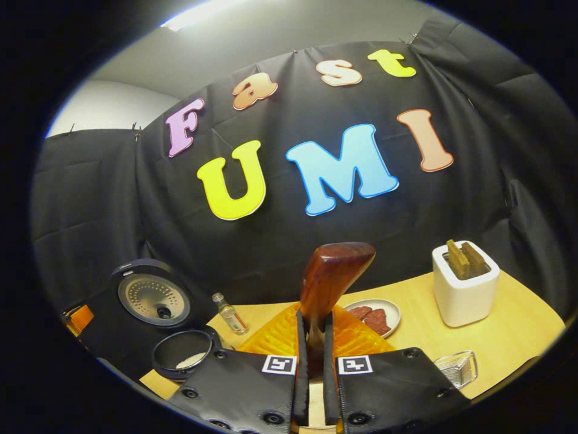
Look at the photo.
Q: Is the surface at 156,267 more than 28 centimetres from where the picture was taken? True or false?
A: true
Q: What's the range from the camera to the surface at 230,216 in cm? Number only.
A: 81.1
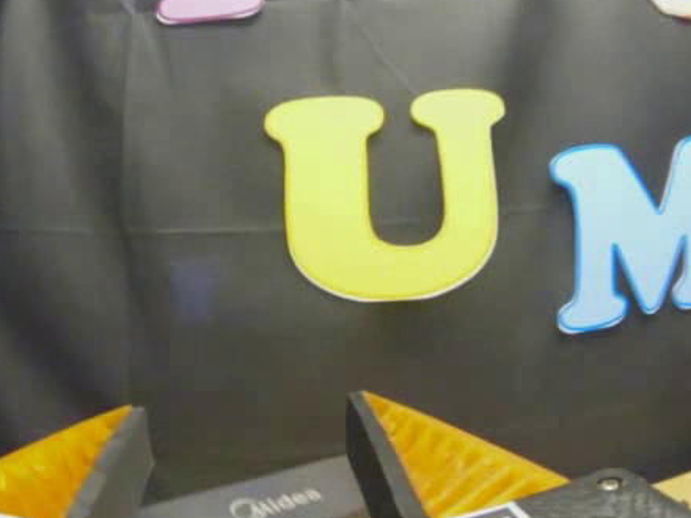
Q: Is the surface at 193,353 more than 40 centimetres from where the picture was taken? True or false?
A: true
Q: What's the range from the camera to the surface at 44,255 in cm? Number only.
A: 68.4
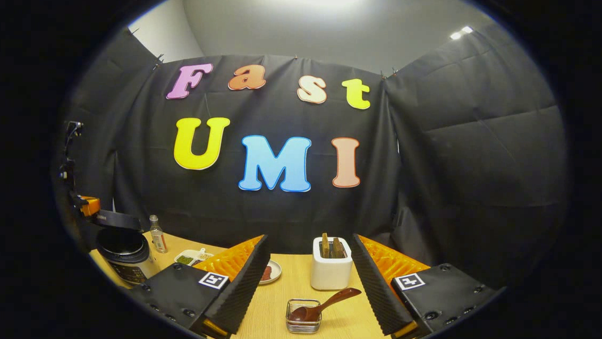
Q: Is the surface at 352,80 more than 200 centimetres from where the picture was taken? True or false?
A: false
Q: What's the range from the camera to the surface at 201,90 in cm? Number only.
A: 86.8
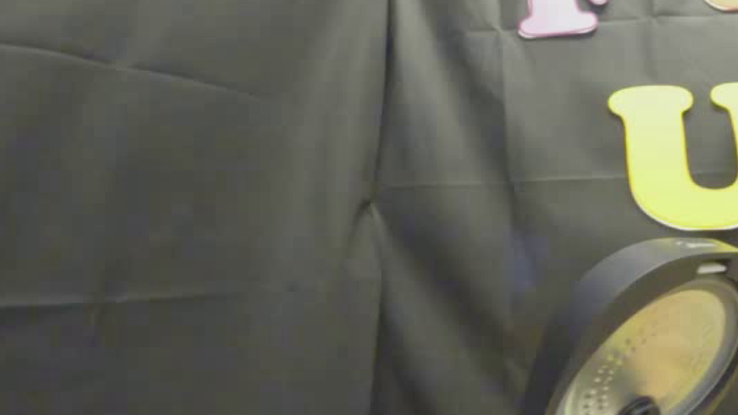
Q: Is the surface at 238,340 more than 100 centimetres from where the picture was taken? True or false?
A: false
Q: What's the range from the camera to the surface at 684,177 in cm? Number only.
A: 68.2
